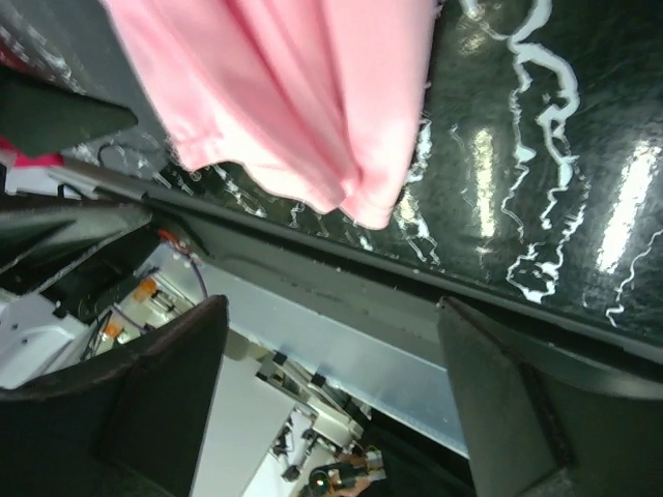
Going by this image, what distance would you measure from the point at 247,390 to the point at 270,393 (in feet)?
0.456

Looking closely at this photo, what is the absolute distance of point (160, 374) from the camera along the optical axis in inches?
3.70

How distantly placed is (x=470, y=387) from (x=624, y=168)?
0.288 ft

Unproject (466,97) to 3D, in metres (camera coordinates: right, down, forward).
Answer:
(0.046, -0.054, 0.141)

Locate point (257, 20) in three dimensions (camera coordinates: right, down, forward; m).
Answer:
(-0.028, -0.083, 0.143)

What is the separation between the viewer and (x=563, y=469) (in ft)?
0.229

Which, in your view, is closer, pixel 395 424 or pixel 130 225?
pixel 130 225

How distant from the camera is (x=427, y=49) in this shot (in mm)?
131

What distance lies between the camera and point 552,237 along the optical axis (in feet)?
0.569

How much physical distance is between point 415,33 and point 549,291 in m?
0.146

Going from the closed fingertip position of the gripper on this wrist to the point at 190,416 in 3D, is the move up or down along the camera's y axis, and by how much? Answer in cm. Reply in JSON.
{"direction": "down", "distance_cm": 2.7}

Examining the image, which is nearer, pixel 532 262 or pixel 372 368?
pixel 532 262

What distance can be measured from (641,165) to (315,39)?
118mm

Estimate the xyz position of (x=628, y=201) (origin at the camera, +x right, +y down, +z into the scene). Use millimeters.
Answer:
(102, -18, 139)

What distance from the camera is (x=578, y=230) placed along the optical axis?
16.2 centimetres

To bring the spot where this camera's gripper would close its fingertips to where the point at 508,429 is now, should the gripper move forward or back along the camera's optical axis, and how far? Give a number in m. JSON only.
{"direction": "back", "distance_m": 0.058}

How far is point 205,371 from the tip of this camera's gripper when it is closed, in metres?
0.048

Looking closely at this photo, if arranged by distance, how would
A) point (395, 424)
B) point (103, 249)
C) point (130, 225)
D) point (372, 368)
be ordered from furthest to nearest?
point (395, 424), point (372, 368), point (103, 249), point (130, 225)

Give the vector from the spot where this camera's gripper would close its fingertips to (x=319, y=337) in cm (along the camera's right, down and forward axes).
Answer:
(-2.0, 9.6, 40.7)

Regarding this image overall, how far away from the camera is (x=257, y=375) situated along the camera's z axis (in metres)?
2.338

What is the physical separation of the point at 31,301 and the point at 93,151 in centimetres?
17.2

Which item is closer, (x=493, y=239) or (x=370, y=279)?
(x=493, y=239)

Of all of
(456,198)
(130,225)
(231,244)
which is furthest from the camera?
(231,244)

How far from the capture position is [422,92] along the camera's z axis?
14.5 cm

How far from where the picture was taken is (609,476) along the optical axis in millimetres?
61

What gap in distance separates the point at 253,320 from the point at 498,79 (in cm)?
66.0

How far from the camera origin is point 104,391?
0.235ft
